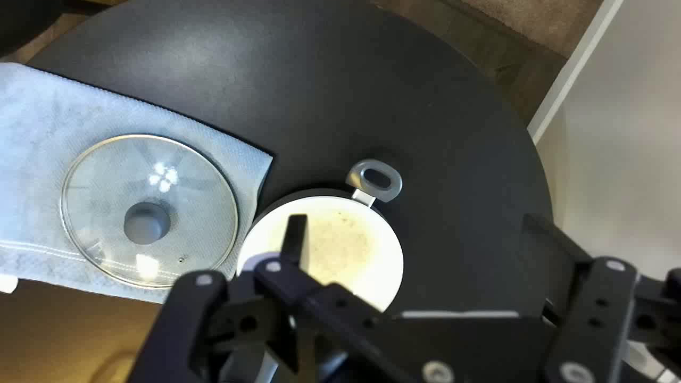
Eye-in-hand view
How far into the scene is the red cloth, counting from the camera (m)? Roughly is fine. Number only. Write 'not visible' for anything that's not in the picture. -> not visible
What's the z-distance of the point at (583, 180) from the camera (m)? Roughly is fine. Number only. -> 1.10
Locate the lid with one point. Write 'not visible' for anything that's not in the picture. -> (112, 181)
